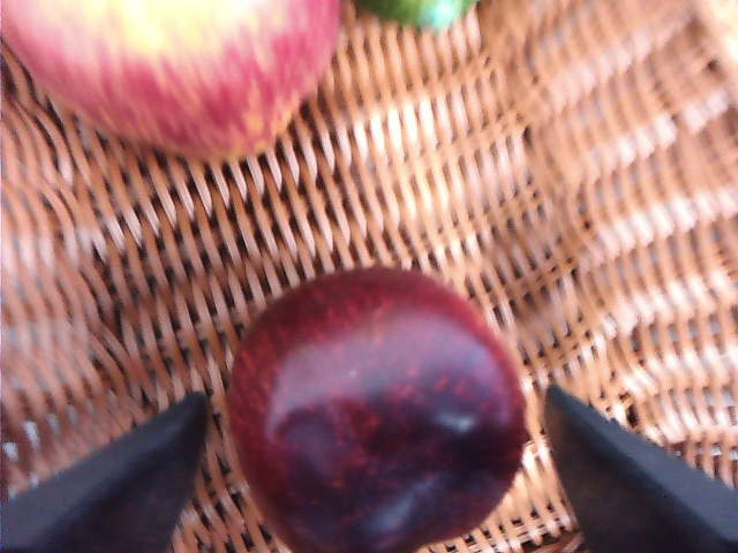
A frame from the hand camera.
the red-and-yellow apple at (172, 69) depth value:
9.5 cm.
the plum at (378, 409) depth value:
9.2 cm.
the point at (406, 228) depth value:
15.5 cm.
